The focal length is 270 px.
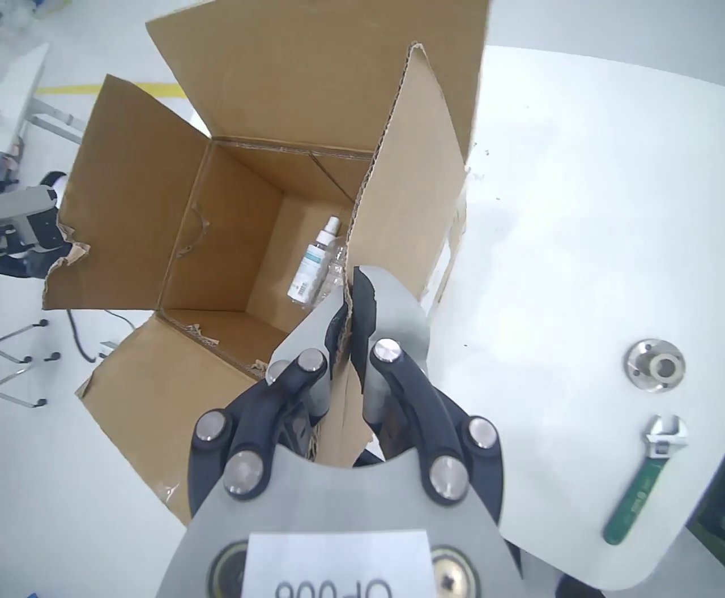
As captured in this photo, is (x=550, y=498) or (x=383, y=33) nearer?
(x=383, y=33)

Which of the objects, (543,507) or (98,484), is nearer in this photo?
(543,507)

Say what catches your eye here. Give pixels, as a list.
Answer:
- round metal flange (655,364)
- clear plastic bottle (334,272)
- white spray bottle (314,263)
- green-handled wrench (646,474)

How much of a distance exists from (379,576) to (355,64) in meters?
0.244

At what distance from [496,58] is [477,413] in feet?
1.594

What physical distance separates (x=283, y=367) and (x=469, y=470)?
2.22 inches

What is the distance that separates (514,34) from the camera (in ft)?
3.083

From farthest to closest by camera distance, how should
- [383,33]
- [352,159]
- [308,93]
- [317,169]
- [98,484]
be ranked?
1. [98,484]
2. [317,169]
3. [352,159]
4. [308,93]
5. [383,33]

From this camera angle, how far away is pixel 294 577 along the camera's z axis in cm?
4.2

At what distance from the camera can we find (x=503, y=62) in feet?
1.168

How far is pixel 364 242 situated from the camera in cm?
12.1

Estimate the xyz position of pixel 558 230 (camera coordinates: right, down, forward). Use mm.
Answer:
(249, -69, 313)

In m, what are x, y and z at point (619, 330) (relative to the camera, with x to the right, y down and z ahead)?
(0.298, 0.048, 0.278)

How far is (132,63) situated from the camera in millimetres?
1796

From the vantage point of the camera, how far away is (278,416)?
0.070 m

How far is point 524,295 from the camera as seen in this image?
1.057ft

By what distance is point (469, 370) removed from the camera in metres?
0.338

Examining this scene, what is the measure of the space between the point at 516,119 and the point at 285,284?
40.5 centimetres
